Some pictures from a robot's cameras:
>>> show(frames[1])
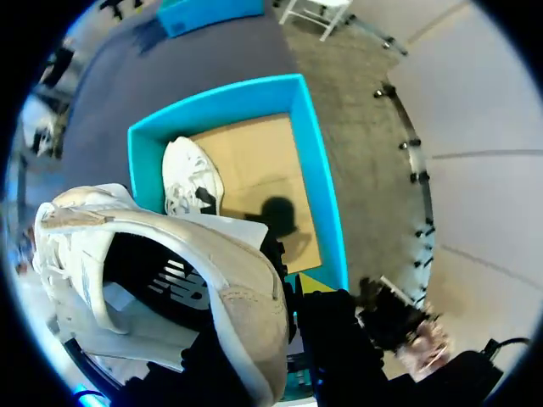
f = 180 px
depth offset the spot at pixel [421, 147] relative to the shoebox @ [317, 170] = 0.852 m
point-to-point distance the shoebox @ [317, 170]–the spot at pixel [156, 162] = 0.310 m
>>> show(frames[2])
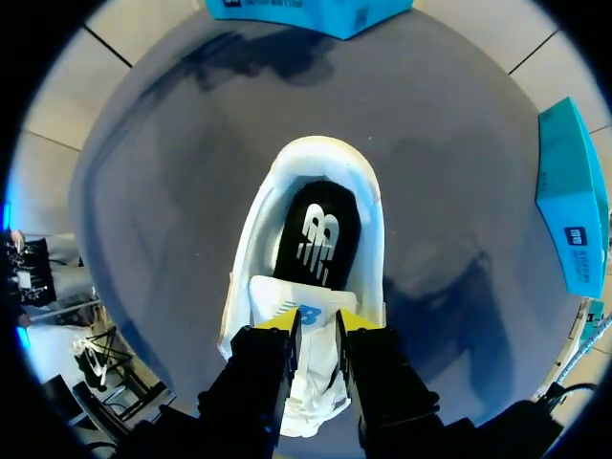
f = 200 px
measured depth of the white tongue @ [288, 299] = 0.106 m
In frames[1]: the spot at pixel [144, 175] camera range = 0.239 m
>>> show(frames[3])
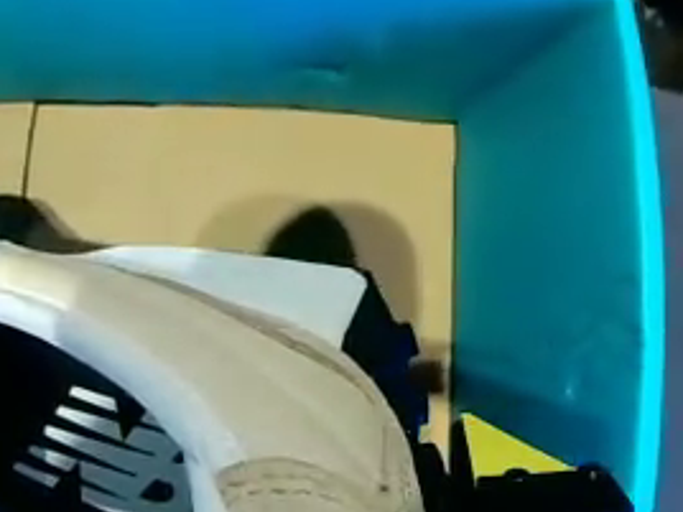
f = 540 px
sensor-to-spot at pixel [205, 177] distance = 0.239 m
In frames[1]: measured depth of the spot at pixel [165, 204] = 0.259 m
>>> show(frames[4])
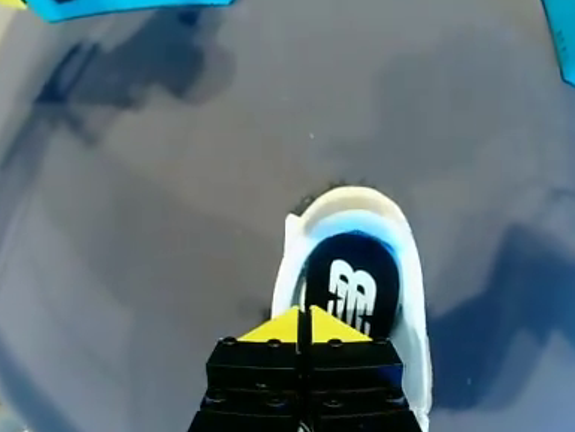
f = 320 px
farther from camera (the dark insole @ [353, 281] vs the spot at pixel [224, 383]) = The dark insole @ [353, 281]
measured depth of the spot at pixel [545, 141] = 0.240 m
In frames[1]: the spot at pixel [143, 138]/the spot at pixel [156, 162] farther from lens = The spot at pixel [156, 162]
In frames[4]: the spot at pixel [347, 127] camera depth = 0.265 m
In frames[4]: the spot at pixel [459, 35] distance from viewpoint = 0.263 m
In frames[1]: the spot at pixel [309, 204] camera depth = 0.378 m
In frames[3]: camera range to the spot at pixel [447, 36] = 0.167 m
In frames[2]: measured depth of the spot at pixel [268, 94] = 0.199 m
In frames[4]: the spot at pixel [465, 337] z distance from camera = 0.233 m
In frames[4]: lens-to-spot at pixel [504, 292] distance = 0.232 m
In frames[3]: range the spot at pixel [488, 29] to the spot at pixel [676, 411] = 0.268 m
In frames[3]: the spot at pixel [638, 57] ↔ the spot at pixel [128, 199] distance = 0.212 m
